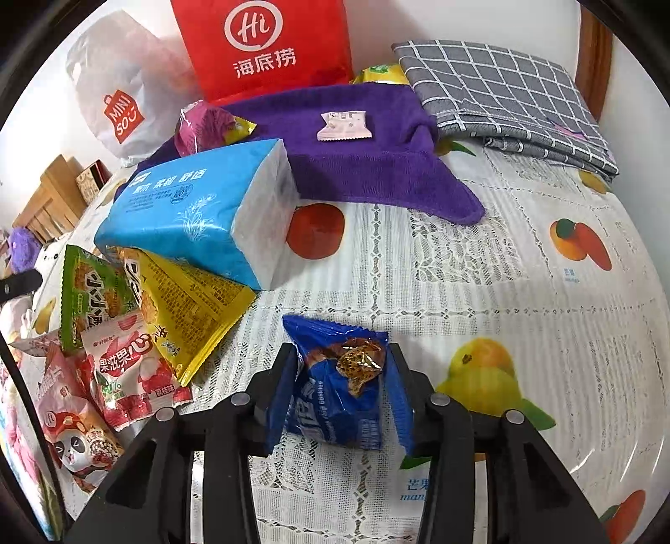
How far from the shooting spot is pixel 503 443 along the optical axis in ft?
0.178

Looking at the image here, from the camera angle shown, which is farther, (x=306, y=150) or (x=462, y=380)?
(x=306, y=150)

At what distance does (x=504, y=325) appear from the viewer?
0.122 metres

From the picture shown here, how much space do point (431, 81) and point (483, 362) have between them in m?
0.302

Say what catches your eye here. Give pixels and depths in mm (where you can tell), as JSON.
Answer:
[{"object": "purple towel", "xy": [356, 142], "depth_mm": 223}, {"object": "grey checked cloth", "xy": [502, 92], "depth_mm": 223}, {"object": "green packet", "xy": [92, 293]}, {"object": "blue tissue pack", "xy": [188, 209], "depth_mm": 115}, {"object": "blue cookie packet", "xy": [339, 389], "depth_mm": 96}, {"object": "panda packet", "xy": [79, 443]}]

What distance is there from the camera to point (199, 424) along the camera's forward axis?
0.205 ft

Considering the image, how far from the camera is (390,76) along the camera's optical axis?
0.258 meters

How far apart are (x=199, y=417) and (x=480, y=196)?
0.733 feet

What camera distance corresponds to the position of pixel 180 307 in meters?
0.116

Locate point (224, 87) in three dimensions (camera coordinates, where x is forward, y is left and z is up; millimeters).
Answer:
(272, 174, 296)

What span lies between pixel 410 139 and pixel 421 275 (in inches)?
5.42

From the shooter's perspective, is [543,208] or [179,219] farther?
[543,208]

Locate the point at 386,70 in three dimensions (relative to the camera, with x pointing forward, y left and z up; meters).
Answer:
(0.261, -0.064, 0.298)

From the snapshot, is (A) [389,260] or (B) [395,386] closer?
(B) [395,386]

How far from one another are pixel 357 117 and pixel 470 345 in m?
0.241

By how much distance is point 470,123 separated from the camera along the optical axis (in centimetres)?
19.5

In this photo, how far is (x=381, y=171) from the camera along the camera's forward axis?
161 mm

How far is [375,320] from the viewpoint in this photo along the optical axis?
134mm
